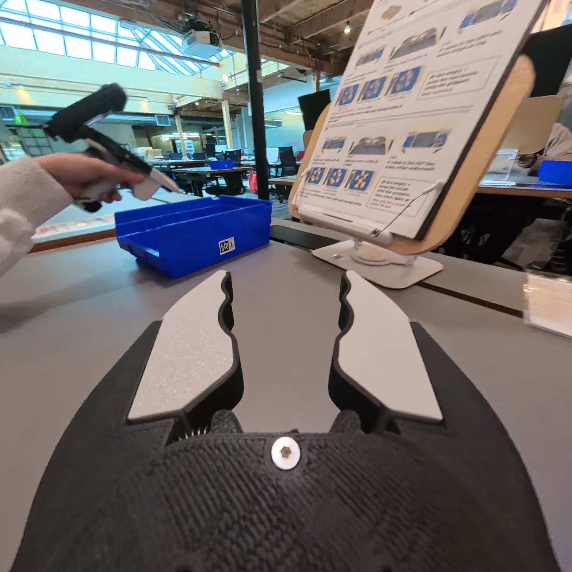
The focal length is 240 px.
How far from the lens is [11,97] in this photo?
474.8 cm

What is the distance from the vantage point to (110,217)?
852 millimetres

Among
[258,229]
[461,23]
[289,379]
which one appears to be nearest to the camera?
[289,379]

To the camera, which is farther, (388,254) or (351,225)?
(388,254)

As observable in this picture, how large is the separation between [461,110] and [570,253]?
1785 mm

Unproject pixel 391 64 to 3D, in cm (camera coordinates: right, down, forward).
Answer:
(16.5, -34.6, 37.5)

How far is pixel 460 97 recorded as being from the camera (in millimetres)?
289

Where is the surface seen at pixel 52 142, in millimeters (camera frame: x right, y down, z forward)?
(-4672, -2871, 4803)

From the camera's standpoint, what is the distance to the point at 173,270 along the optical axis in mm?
439

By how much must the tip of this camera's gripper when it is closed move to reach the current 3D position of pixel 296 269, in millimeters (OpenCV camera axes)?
(21, -26, 334)

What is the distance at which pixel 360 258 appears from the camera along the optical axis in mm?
490

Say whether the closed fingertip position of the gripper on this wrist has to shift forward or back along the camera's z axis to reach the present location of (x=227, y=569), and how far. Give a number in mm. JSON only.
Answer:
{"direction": "back", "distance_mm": 108}

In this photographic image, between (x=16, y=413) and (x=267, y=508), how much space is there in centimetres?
31.1

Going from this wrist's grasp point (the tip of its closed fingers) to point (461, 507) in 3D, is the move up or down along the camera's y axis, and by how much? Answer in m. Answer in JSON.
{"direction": "down", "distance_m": 0.047}

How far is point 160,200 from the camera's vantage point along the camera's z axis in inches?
45.65

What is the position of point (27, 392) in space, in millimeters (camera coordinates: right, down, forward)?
(-260, 107, 241)

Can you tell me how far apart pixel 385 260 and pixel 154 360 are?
0.475 meters

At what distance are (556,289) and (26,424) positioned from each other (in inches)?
26.90

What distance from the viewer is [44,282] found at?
461 millimetres

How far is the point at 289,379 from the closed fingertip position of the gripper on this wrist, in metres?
0.143

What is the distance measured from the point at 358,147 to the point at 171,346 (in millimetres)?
435

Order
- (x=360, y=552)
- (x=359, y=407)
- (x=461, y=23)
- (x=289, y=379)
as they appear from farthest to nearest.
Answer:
1. (x=461, y=23)
2. (x=289, y=379)
3. (x=359, y=407)
4. (x=360, y=552)

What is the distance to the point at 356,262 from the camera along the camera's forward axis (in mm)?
491

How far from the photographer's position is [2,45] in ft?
14.039

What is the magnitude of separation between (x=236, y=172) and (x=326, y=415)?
4.051 m

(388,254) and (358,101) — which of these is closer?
(358,101)

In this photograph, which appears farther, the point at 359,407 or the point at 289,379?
the point at 289,379
